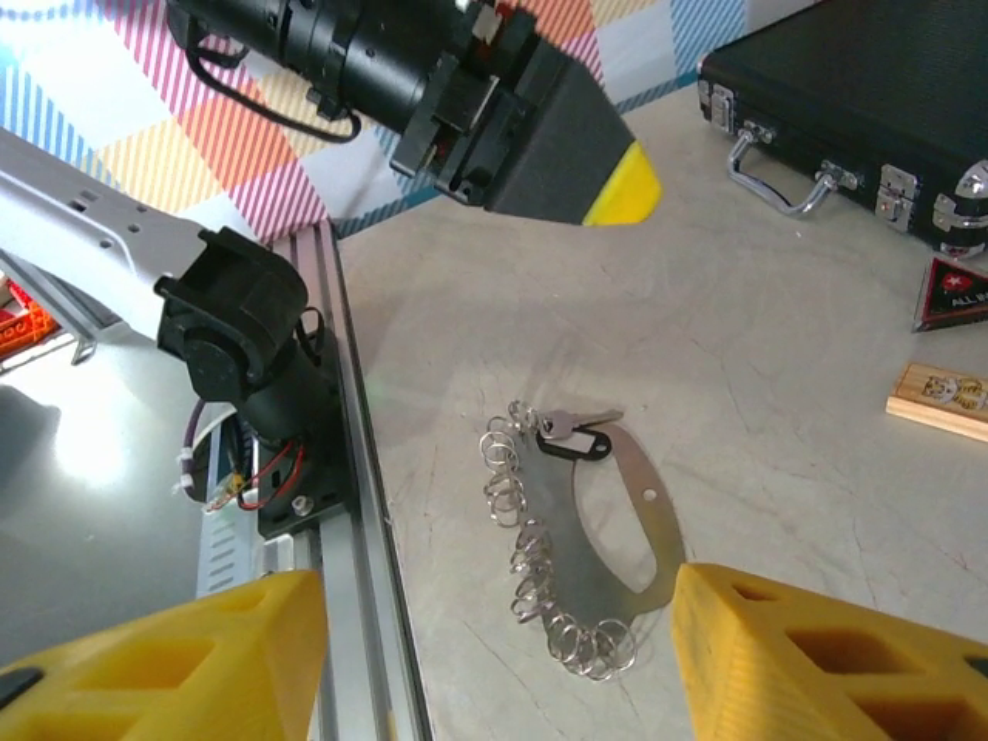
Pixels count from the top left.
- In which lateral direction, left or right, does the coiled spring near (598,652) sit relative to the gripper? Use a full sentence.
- With the gripper as reference, the coiled spring near (598,652) sits to the right.
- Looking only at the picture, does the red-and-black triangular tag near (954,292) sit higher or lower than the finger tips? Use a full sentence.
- The red-and-black triangular tag near (954,292) is higher in the picture.
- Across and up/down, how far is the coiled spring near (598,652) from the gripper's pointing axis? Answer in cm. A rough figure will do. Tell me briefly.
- The gripper should go 5 centimeters right and 18 centimeters down.
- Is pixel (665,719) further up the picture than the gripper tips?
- No.
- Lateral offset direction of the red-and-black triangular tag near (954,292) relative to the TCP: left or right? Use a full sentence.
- To line up with the red-and-black triangular tag near (954,292), the gripper must shift right.
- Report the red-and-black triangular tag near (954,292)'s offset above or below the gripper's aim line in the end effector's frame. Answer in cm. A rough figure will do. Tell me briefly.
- You'd move 4 centimeters down.
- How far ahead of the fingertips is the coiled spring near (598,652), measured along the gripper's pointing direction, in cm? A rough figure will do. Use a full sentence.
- The gripper's remaining advance to be level with the coiled spring near (598,652) is 13 centimeters.
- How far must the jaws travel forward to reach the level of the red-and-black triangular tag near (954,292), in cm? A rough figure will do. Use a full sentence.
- The forward offset of the red-and-black triangular tag near (954,292) from the gripper's fingertips along the gripper's pointing direction is 27 centimeters.
